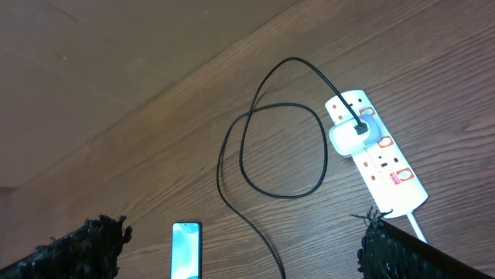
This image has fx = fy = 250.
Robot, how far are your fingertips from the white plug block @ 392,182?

About 342mm

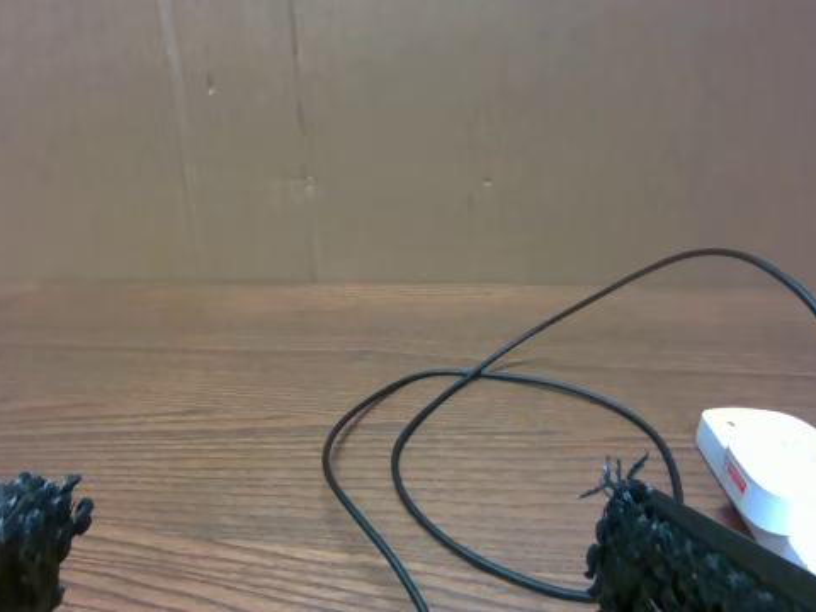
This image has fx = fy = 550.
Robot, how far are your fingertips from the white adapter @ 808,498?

About 280mm

